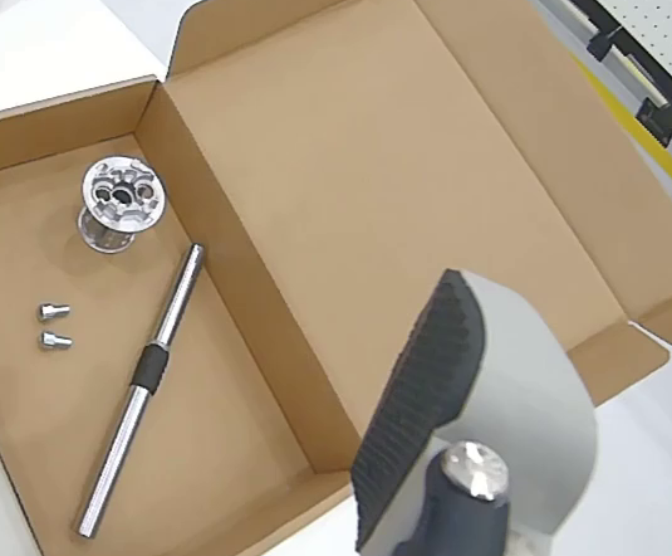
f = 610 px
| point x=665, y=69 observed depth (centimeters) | 198 |
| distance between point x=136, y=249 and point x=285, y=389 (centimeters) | 15 |
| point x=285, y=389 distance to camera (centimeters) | 45 |
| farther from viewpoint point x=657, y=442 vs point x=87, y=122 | point x=657, y=442 |
